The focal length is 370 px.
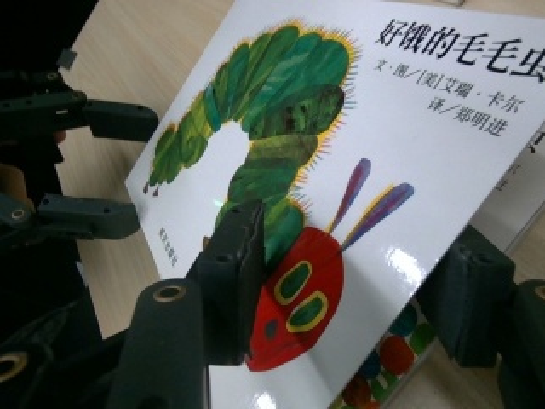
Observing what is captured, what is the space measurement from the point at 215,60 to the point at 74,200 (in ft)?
0.32

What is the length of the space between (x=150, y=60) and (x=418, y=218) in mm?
257

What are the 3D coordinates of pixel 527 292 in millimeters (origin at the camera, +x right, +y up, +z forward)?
(46, -16, 62)

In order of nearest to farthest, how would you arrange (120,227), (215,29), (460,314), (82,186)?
(460,314) → (120,227) → (215,29) → (82,186)

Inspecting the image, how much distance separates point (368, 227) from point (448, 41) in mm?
48

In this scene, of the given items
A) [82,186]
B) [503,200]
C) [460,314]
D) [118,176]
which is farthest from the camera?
[82,186]

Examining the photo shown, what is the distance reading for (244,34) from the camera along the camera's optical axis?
180 mm

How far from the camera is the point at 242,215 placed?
0.09 m

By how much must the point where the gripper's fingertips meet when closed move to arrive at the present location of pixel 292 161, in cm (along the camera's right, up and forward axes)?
(-1.2, 2.0, 0.7)

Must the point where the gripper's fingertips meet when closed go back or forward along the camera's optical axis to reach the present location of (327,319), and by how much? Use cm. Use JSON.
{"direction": "back", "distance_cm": 2.6}

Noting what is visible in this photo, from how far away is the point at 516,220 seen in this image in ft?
0.33

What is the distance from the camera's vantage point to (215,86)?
185 mm

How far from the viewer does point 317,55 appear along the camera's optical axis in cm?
13.1

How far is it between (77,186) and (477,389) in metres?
0.30

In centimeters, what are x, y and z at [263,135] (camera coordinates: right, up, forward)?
(-0.3, 2.6, 14.1)

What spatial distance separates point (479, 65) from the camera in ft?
0.25

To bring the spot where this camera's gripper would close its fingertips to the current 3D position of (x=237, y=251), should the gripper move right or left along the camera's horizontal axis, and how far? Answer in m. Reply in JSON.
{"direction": "left", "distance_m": 0.025}

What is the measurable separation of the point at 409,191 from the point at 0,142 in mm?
225

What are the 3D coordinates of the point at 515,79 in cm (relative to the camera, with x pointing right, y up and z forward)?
(4.9, 2.5, 7.0)

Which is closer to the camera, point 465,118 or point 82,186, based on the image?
point 465,118

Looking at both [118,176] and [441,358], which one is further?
[118,176]

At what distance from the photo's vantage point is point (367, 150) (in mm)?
93

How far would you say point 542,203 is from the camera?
0.10m

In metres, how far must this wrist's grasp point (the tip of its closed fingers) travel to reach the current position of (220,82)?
0.11

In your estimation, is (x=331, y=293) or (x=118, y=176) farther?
(x=118, y=176)

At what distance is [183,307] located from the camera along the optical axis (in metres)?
0.06

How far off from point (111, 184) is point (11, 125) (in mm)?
67
